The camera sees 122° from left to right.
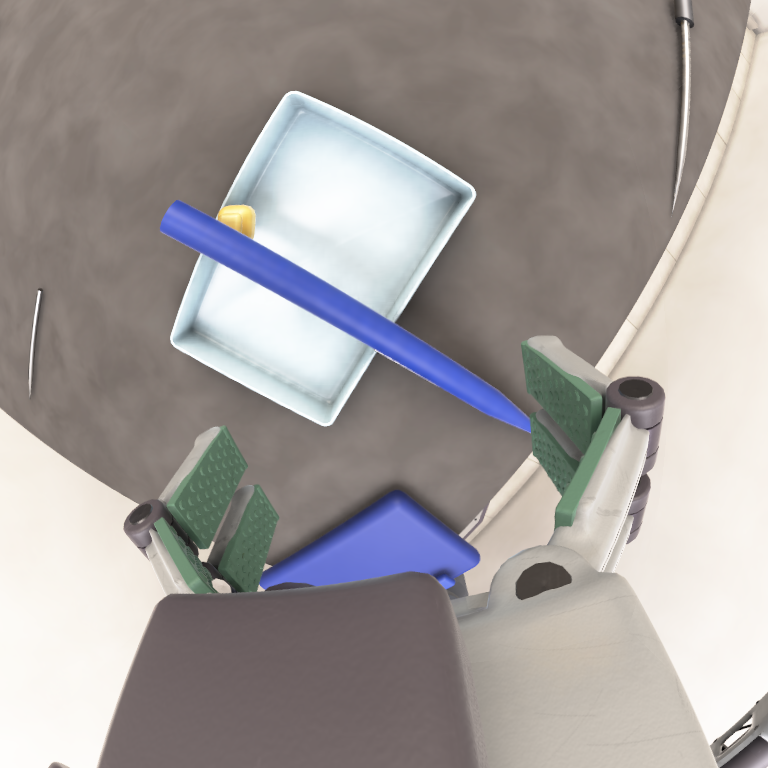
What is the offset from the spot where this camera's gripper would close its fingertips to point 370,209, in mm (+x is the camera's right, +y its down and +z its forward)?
(-9, -127, 66)

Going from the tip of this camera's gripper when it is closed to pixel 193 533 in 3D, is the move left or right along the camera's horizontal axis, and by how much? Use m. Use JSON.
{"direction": "left", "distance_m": 0.058}

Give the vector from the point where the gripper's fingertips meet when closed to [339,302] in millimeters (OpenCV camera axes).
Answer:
(-22, -62, 40)

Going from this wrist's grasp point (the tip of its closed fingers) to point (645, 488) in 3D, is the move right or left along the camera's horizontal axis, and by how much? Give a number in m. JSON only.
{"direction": "right", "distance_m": 0.072}

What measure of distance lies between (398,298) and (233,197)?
118mm

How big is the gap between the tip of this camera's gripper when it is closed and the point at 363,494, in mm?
174

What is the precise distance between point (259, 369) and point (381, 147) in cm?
16.5

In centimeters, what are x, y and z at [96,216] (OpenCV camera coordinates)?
(-21.4, -12.4, 18.8)

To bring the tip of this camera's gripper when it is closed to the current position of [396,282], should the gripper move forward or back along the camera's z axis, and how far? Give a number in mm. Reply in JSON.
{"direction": "forward", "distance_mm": 86}

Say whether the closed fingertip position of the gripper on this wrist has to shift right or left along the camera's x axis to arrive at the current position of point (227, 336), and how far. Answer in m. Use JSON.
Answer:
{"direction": "left", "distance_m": 0.108}

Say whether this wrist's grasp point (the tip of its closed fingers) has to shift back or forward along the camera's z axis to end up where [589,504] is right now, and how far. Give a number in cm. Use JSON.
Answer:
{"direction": "back", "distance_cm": 8.2}

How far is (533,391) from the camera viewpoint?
0.393 feet

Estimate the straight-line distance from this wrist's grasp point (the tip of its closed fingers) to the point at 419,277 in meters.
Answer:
0.10

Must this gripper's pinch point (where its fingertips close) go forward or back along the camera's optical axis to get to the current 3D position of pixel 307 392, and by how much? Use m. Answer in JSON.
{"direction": "forward", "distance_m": 0.114}

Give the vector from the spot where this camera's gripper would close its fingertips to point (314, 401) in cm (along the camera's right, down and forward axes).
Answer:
(-4.8, -1.0, 11.1)

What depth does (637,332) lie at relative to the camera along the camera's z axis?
1014mm

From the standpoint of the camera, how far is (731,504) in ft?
1.66

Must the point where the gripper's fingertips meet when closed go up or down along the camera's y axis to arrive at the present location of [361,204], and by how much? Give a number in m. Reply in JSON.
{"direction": "up", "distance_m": 0.130}

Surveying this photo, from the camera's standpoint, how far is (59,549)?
0.62 metres

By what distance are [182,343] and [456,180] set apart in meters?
0.19
